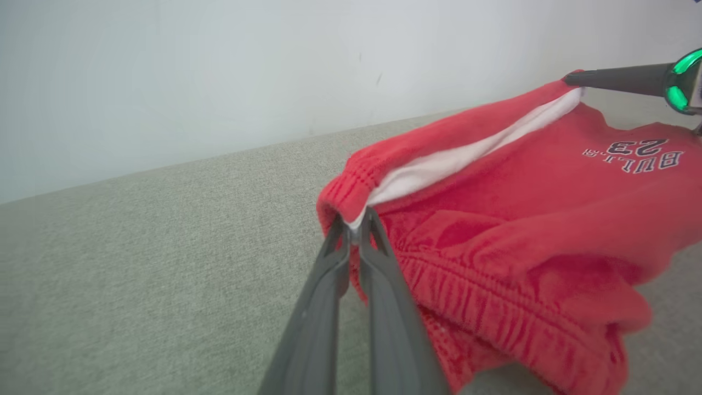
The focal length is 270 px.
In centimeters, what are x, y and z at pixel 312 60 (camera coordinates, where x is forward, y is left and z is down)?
(36.0, 5.5, -20.9)

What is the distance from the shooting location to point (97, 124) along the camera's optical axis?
311 mm

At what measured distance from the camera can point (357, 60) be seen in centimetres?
38.3

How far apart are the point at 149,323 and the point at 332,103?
0.368 m

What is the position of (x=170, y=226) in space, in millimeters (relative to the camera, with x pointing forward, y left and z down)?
(166, 116, 10)

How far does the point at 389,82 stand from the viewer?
420 millimetres

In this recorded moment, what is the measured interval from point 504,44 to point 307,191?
1.595 ft

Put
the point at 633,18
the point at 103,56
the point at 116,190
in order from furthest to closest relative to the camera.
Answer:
1. the point at 633,18
2. the point at 103,56
3. the point at 116,190

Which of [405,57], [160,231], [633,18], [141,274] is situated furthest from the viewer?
[633,18]

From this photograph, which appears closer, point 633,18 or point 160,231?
point 160,231

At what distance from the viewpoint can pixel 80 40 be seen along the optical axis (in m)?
0.261

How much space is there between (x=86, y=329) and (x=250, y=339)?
0.256 feet

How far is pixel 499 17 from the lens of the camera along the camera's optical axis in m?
0.420

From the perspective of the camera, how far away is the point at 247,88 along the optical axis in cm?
35.2

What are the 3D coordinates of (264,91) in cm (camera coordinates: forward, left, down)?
(36.2, 12.2, -16.6)

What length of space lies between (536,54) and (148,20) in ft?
2.046

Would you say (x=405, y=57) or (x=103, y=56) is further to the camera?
(x=405, y=57)

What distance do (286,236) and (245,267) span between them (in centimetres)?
2.9

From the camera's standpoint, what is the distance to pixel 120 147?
33.5cm

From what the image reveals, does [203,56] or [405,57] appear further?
[405,57]

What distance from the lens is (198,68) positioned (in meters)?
0.317

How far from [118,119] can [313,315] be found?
404 mm

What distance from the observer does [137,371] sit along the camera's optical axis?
0.103 metres
